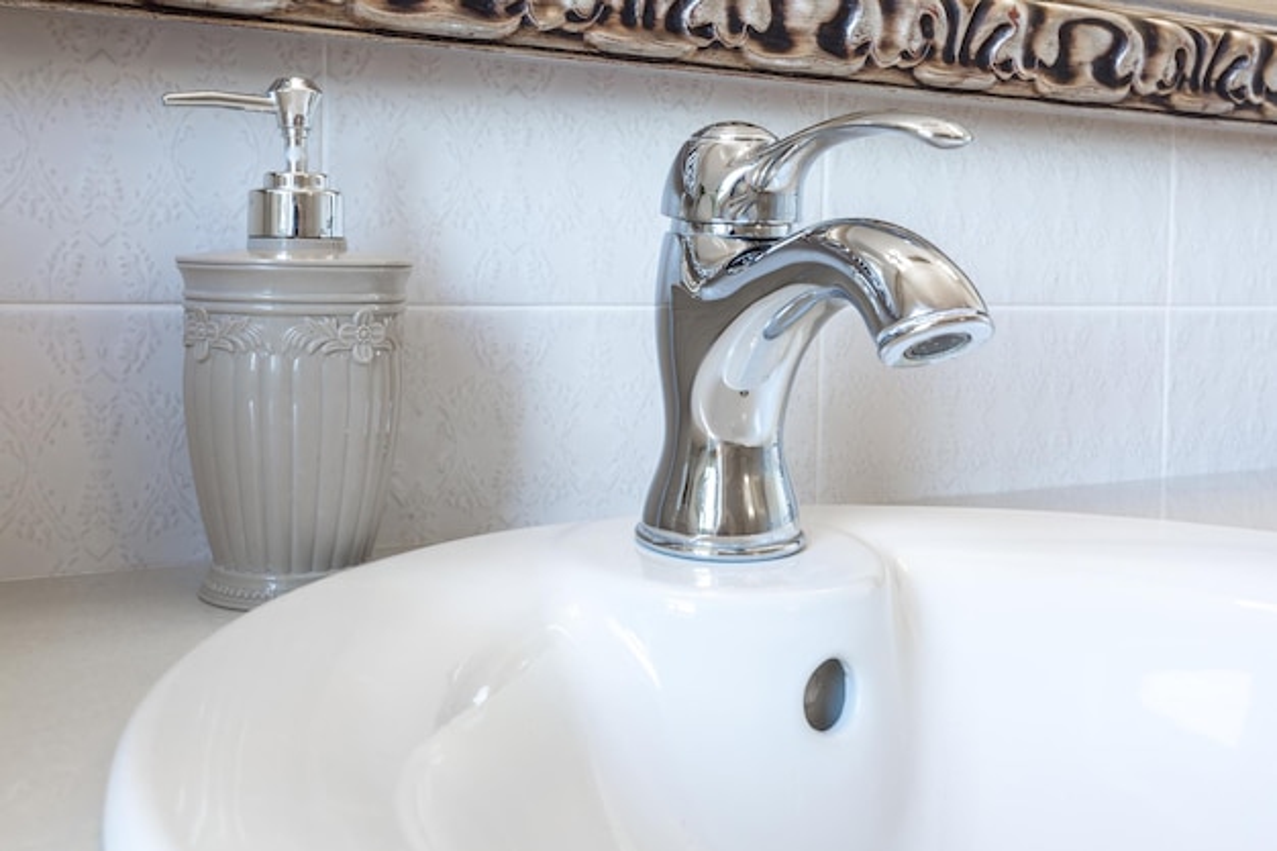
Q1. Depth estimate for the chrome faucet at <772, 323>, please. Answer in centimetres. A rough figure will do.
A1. 72 cm or so.

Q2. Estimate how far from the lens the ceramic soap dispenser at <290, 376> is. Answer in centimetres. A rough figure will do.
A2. Roughly 72 cm.

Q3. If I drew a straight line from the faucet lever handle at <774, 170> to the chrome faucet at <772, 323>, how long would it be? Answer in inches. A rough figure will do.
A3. I'd say 2 in.

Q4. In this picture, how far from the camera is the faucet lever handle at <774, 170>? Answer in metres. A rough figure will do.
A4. Maybe 0.71 m.

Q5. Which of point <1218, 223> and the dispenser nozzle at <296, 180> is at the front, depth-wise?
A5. The dispenser nozzle at <296, 180>, it seems.

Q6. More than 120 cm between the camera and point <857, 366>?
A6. No.

